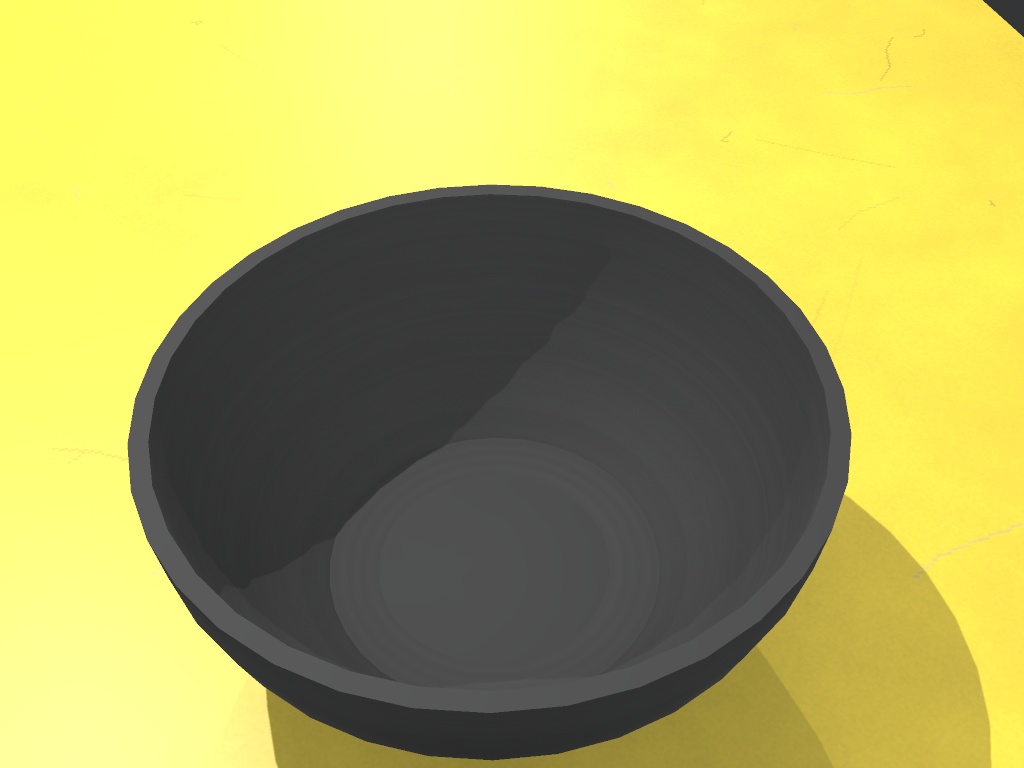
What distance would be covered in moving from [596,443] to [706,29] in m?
0.176

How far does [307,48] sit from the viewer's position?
1.145 feet

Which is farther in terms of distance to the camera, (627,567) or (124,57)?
(124,57)

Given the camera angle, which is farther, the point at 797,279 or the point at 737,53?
the point at 737,53

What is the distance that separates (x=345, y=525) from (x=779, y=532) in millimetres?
78

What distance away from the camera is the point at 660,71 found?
339mm

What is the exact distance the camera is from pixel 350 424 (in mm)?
226

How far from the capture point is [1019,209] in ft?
0.960

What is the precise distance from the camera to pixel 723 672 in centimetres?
16.1

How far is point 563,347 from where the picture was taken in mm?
232

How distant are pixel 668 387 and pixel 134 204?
0.490 ft

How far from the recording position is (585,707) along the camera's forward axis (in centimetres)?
14.8

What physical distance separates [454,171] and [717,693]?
0.157m

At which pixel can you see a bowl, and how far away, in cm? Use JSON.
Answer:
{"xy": [490, 466], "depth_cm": 22.9}

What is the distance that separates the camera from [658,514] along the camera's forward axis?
21.8 cm

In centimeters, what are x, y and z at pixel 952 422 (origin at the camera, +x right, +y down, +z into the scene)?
(8.9, 0.8, 24.3)

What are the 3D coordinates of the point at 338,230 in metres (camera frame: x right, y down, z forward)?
(-0.031, -0.027, 0.215)

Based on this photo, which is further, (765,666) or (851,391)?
(851,391)
